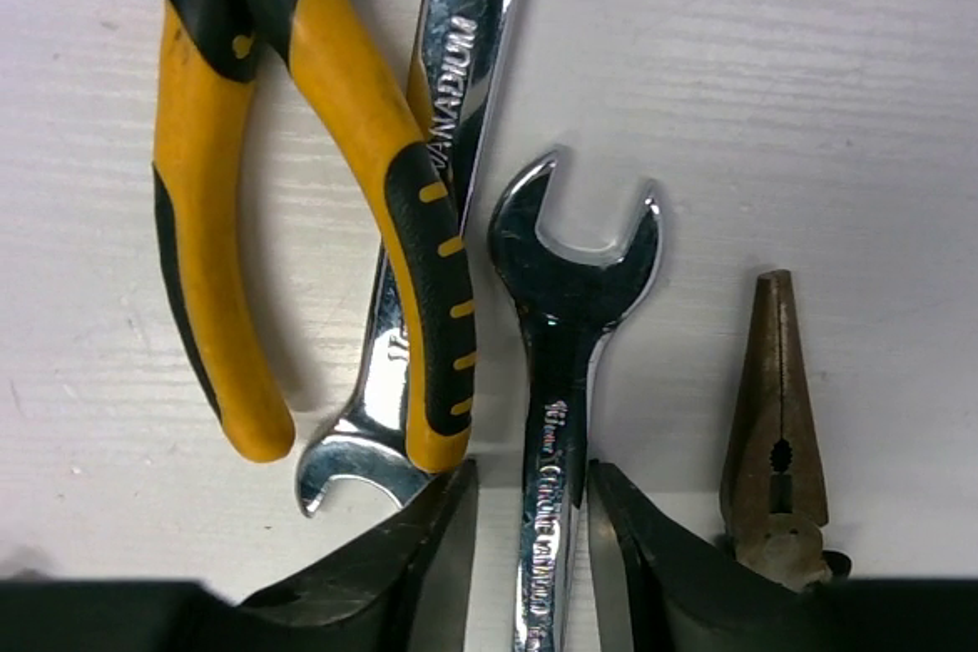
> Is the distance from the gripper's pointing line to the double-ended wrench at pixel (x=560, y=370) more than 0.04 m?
Nope.
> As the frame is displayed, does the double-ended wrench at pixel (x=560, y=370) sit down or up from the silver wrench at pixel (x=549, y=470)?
Up.
